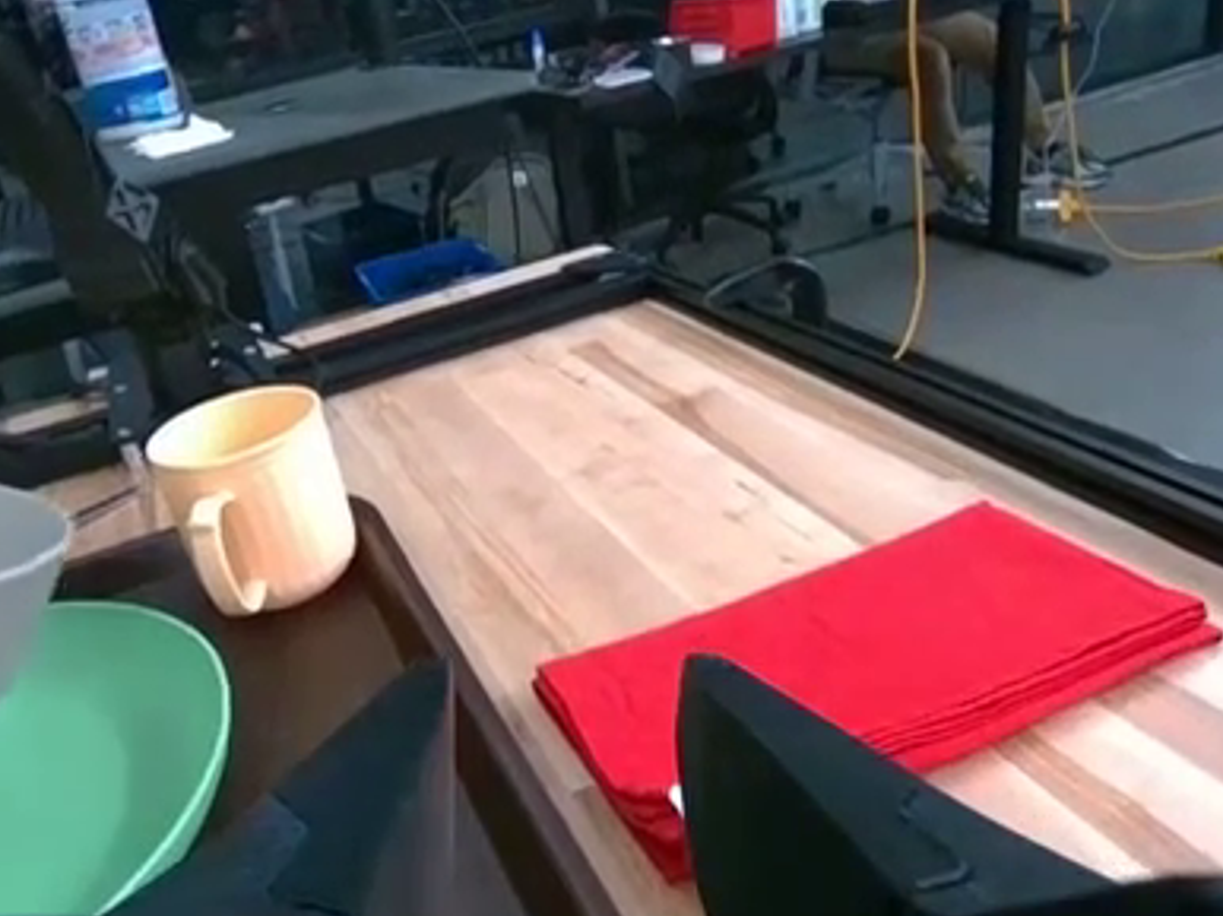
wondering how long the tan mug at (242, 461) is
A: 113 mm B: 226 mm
A
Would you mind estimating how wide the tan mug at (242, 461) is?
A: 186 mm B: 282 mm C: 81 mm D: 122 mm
C
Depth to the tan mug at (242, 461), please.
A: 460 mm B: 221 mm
A
